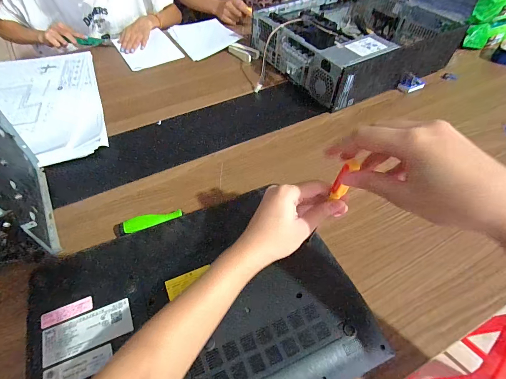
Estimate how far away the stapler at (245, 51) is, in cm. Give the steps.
Opposite edges: (228, 46), (258, 59)
Real span ≈ 8.8 cm
Span in pixels = √((258 - 228)² + (59 - 46)²) = 33 px
Focal length ≈ 280 px
Distance from the camera = focal length · real span / span in pixels = 280 · 8.8 / 33 = 74.7 cm
